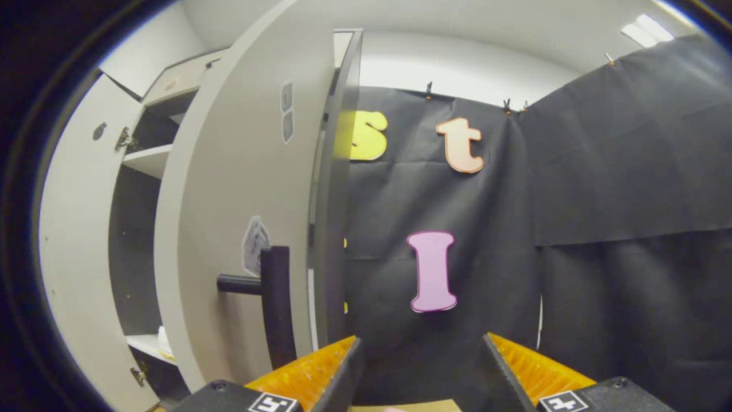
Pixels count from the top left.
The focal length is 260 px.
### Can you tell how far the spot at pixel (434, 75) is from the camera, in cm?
104 cm

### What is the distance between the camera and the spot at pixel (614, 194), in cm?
49 cm

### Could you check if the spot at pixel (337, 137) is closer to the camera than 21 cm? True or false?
false

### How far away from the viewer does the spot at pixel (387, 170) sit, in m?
0.90 m

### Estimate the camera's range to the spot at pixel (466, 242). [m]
0.81 m

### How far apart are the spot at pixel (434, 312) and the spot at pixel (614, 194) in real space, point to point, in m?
0.74 m

